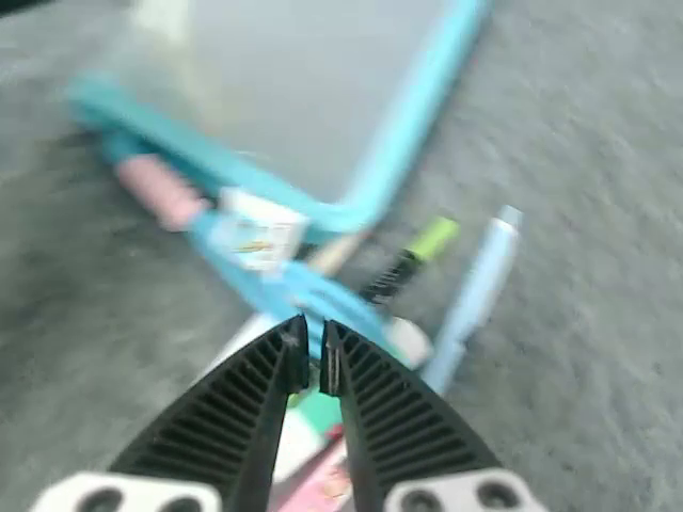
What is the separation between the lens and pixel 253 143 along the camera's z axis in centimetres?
21.6

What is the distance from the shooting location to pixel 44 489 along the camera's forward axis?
177mm

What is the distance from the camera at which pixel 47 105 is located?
0.201 metres

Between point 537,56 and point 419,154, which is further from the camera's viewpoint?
point 537,56

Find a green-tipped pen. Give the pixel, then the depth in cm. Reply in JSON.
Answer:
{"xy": [411, 257], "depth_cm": 21.6}

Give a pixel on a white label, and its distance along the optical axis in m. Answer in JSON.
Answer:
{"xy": [257, 238], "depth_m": 0.184}

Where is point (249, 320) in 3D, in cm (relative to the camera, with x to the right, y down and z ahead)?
(-4.3, 2.7, 20.2)

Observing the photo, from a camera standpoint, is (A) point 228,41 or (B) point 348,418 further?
(A) point 228,41

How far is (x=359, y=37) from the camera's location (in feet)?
0.782

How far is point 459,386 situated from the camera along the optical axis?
0.710 feet

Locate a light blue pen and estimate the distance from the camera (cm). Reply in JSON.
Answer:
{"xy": [475, 289], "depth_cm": 22.2}

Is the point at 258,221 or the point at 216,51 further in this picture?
the point at 216,51

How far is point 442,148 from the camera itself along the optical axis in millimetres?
237

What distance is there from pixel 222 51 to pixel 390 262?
0.124 metres

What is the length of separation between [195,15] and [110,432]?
18.3 centimetres

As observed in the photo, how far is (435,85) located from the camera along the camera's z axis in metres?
0.230

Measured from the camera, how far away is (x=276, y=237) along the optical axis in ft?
0.606

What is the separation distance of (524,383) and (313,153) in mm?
144

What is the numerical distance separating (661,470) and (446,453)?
0.679 ft

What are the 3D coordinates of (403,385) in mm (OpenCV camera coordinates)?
(11, 28, 103)
